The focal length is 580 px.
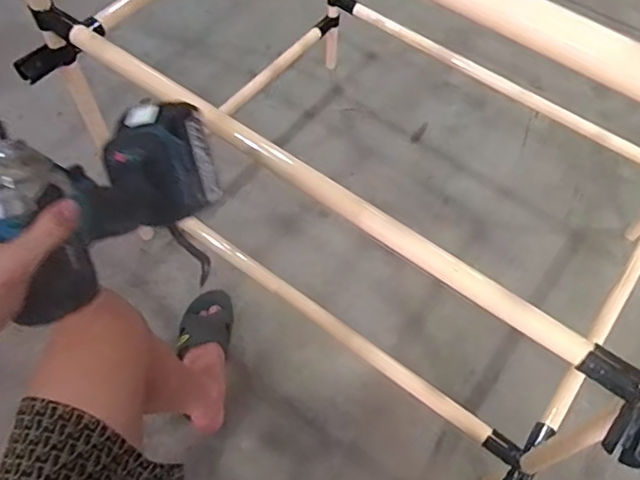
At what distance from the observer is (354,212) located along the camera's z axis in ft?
2.010

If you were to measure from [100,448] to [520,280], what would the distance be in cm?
91.3

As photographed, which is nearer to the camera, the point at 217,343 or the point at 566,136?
the point at 217,343

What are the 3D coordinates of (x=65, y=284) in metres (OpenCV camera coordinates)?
(-0.182, 0.032, 0.423)

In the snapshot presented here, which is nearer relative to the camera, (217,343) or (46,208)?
(46,208)

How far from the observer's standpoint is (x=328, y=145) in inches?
54.03

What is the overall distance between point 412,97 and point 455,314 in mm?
628

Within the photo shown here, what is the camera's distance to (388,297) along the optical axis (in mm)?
1206

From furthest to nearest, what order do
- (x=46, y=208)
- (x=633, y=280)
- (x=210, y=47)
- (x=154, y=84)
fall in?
(x=210, y=47) → (x=633, y=280) → (x=154, y=84) → (x=46, y=208)

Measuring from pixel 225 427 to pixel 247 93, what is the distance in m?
0.698

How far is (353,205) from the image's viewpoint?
0.613 metres

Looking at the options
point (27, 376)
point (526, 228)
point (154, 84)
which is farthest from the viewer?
point (526, 228)

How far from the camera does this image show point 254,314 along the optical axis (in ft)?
3.837

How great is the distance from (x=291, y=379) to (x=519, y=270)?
0.530m

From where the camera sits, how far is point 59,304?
42.7cm

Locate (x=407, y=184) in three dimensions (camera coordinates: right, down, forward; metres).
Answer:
(0.202, -0.129, 1.331)

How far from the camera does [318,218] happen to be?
4.188 ft

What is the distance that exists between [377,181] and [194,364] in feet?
1.859

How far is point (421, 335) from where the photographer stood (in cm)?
116.0

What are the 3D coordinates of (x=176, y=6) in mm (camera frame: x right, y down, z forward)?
(-362, -591, 1483)

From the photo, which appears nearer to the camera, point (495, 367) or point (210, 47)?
point (495, 367)

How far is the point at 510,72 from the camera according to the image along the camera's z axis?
155.9 cm

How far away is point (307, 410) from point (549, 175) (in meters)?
0.771
